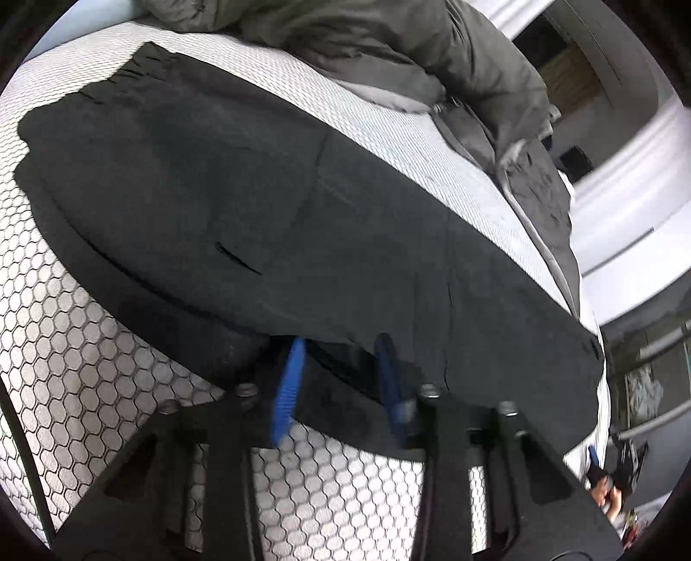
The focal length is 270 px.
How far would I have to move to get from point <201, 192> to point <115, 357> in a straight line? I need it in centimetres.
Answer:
9.8 centimetres.
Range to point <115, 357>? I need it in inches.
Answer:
3.2 inches.
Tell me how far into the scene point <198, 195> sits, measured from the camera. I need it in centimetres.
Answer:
13.2 centimetres.
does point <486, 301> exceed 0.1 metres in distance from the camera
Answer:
Yes.
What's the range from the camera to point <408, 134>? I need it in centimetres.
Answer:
38.2 centimetres.
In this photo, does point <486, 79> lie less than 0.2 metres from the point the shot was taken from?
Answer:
No.
